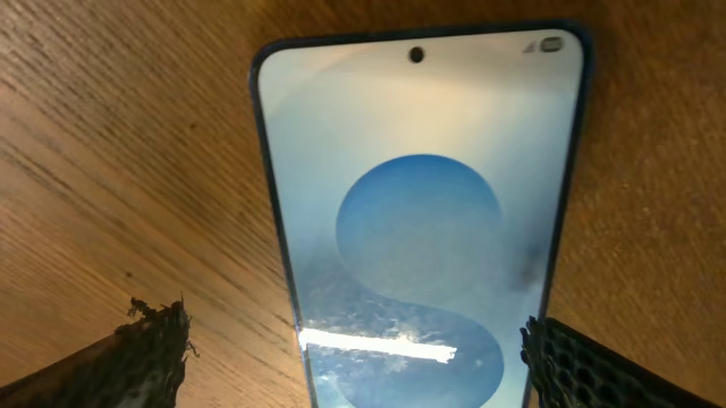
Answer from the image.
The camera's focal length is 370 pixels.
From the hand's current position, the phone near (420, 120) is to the right.
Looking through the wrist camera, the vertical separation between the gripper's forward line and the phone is 5.1 centimetres up.
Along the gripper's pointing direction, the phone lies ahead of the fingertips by 1.7 centimetres.
